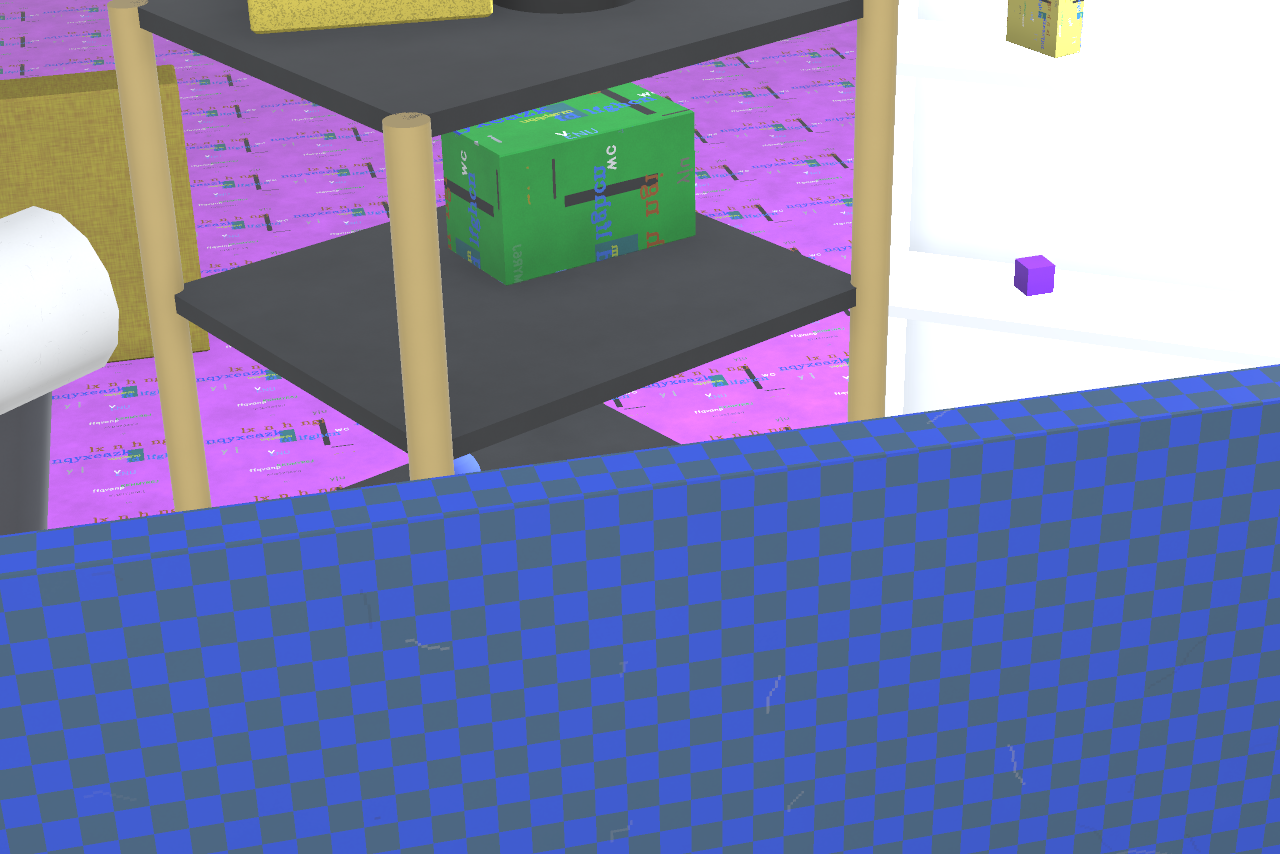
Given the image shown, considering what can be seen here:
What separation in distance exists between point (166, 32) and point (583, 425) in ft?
1.28

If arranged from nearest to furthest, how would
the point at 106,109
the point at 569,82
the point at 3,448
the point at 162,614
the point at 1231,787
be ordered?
the point at 162,614 < the point at 1231,787 < the point at 3,448 < the point at 569,82 < the point at 106,109

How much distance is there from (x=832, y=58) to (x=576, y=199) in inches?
141.82

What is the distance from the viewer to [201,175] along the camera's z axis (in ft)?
13.42

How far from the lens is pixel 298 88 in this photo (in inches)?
38.24

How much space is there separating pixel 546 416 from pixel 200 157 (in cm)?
330.2

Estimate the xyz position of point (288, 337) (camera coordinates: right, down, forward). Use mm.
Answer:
(-176, -45, 1089)

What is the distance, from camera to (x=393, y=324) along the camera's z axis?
1.10 m

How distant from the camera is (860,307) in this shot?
3.716ft

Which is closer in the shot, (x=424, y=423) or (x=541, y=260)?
(x=424, y=423)

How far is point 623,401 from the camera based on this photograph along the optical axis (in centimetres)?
319.6

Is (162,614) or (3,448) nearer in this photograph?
(162,614)

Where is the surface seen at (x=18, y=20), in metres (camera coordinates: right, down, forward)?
(-1.439, -0.941, 5.046)

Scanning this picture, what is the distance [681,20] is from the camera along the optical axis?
1.03 m

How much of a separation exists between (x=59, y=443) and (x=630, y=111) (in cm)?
212.2

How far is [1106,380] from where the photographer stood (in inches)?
110.87

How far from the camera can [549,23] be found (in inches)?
40.57

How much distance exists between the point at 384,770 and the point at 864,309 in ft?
2.04

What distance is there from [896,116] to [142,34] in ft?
5.58

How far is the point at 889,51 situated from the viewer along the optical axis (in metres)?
1.07

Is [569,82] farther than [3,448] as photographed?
Yes

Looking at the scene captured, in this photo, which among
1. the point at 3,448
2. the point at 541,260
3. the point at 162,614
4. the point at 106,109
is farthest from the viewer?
the point at 106,109

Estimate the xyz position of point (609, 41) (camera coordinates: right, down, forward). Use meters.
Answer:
(-0.014, -0.177, 1.003)
